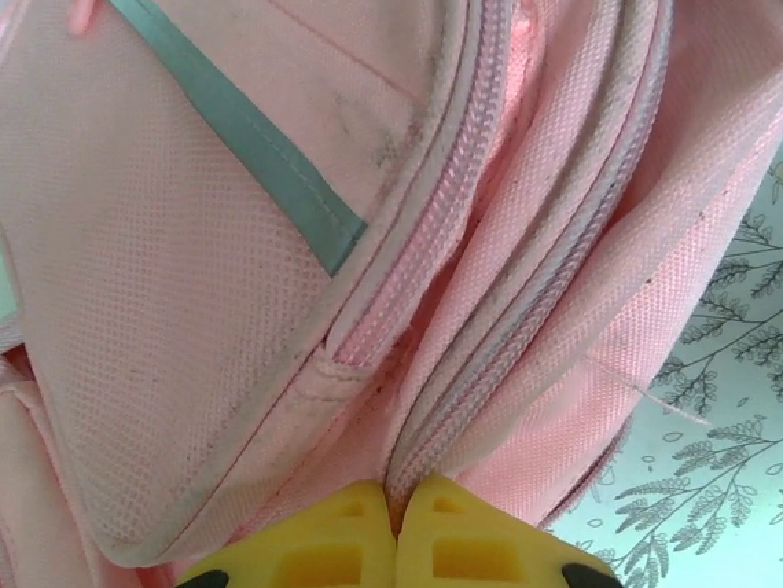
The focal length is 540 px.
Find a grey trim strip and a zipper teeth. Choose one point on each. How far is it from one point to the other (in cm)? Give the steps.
Grey trim strip: at (331, 228), depth ≈ 9.0 cm
Zipper teeth: at (454, 191), depth ≈ 8.2 cm
Offset in the image plane ≈ 2.0 cm
Depth offset = 9.0 - 8.2 = 0.8 cm
Distance = sqrt(offset in the image plane^2 + depth offset^2) = sqrt(2.0^2 + 0.8^2) = 2.2 cm
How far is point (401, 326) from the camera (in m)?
0.088
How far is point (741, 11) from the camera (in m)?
0.086
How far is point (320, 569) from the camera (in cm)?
7.3
